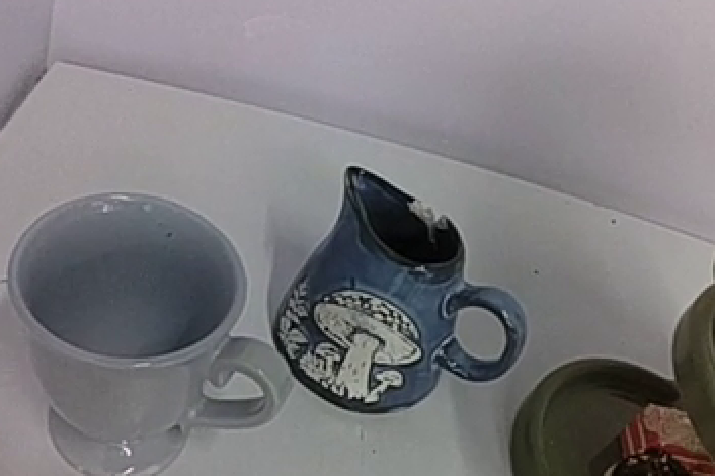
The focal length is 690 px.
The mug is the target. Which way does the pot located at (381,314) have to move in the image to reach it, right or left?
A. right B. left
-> B
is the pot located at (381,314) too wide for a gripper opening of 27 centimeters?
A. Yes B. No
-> B
